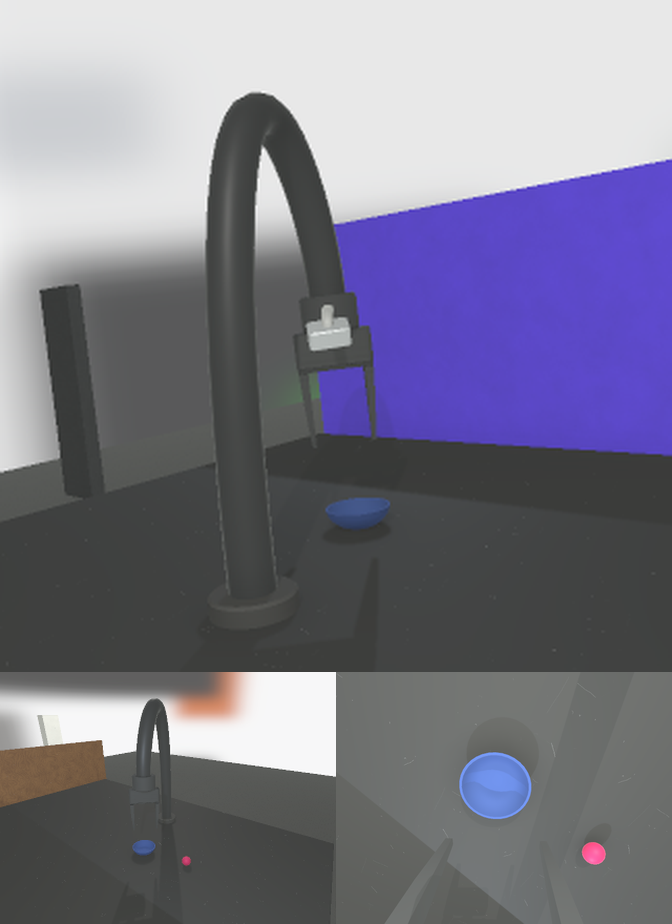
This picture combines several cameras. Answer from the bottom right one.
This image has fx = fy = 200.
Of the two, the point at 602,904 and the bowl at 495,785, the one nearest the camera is the bowl at 495,785.
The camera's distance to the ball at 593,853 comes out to 27.2 centimeters.
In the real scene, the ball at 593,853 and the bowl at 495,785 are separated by 15.9 centimeters, point to point.
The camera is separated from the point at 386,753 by 25.2 centimeters.
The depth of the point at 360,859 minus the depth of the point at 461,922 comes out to -6.1 centimeters.
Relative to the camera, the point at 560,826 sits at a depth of 28.7 centimeters.
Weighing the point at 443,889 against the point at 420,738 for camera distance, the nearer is the point at 420,738.
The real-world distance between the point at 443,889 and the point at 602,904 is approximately 27.6 centimeters.
